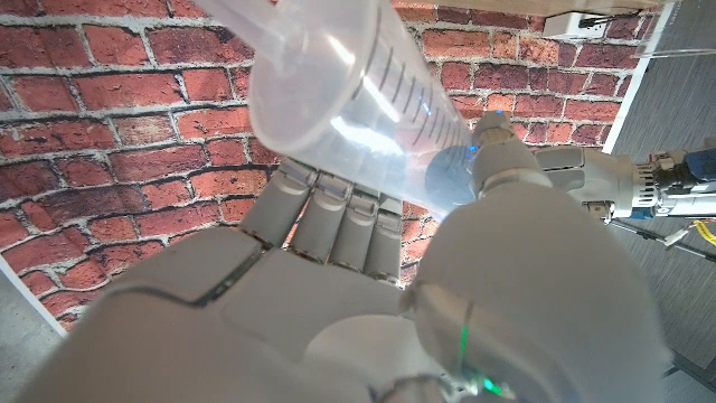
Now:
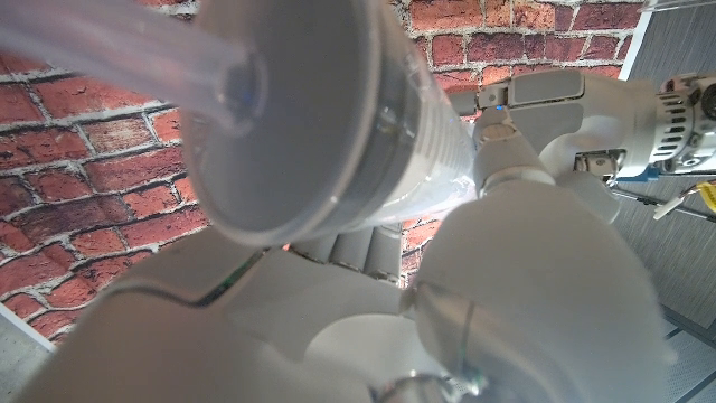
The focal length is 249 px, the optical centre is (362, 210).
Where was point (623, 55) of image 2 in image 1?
[623, 93]
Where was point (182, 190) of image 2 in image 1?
[197, 186]
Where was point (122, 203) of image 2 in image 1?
[140, 193]
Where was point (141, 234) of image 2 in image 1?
[153, 225]
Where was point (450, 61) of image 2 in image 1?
[457, 86]
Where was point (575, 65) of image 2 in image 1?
[577, 99]
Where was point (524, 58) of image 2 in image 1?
[527, 89]
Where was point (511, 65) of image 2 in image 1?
[515, 94]
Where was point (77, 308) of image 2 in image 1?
[87, 290]
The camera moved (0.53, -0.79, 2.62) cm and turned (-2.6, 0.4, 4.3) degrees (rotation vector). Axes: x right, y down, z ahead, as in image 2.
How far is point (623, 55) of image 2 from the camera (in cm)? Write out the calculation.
In image 1: (623, 93)
Lens distortion: small, but non-square pixels can throw off triangulation
Depth ≈ 79.2 cm
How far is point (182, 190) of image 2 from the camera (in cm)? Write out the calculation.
In image 1: (197, 186)
Lens distortion: small
Corrected for the turn = (197, 186) rotated by (2.6, -0.4, -4.3) degrees = (192, 187)
Shift in x = 192 - 182 = 10 px
Pixels from centre = 192 - 362 = -170 px
Depth = (focal length * move right - pixels from centre * move ahead) / shift = (249 * 0.53 - (-170) * 2.62) / 10 = (131.97 - (-445.4)) / 10 = 577.37 / 10 = 57.7 cm
